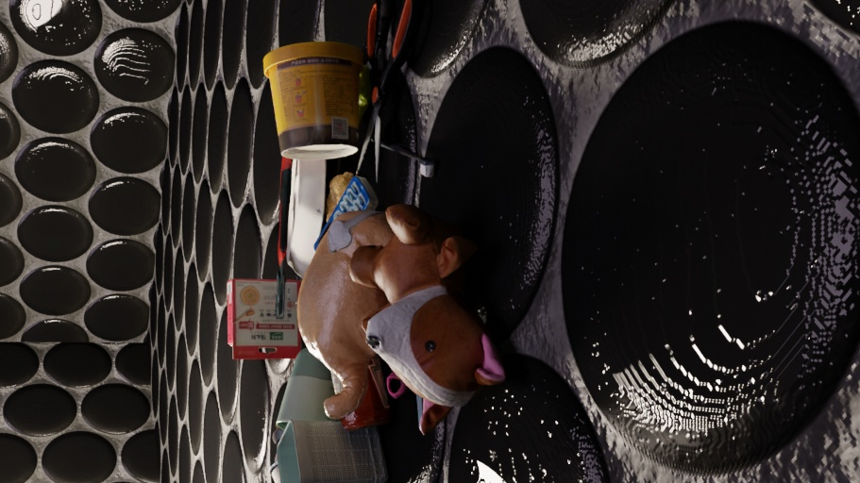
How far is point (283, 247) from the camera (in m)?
1.238
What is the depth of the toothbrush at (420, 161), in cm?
96.3
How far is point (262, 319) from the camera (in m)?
1.352
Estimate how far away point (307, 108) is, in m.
0.967
